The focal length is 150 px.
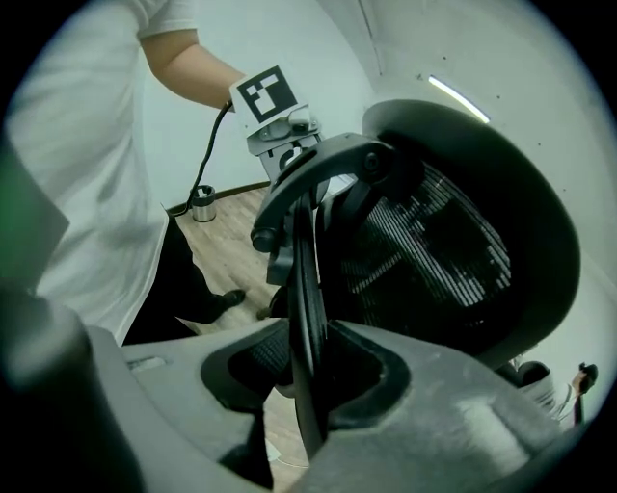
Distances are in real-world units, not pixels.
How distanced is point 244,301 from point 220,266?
375 millimetres

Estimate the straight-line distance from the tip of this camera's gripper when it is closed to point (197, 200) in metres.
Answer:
1.560

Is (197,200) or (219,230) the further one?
(219,230)

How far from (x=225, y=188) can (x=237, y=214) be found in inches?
15.43

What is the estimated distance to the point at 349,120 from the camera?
8.290 feet

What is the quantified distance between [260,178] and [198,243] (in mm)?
1283

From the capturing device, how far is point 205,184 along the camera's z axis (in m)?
1.325

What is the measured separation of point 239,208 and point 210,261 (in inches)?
32.48

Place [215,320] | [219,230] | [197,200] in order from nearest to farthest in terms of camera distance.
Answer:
1. [215,320]
2. [197,200]
3. [219,230]

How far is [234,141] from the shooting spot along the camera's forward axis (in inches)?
49.42

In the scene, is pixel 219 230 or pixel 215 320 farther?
pixel 219 230

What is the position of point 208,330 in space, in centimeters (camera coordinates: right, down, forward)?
(-68.8, 57.4, 78.2)

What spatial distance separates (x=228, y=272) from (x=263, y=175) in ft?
4.975

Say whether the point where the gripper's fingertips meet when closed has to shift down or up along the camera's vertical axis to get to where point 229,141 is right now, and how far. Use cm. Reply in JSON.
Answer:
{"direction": "up", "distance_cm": 116.0}

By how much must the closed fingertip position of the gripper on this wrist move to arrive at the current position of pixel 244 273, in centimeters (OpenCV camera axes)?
(-55.0, 18.3, 104.6)

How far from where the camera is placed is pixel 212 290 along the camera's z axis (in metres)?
0.959

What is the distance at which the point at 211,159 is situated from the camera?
119.4 centimetres

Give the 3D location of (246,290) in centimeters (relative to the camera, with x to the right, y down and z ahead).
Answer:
(-50.9, 35.2, 107.2)

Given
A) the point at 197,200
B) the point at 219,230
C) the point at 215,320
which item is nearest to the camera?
the point at 215,320

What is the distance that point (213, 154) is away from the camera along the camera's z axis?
1.178 metres

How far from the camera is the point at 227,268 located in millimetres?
1121

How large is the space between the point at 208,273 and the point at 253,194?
1353 mm

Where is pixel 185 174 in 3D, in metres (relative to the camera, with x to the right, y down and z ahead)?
(-1.216, -0.697, 1.070)

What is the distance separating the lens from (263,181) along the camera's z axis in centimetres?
202.6

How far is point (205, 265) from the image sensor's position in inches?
41.65
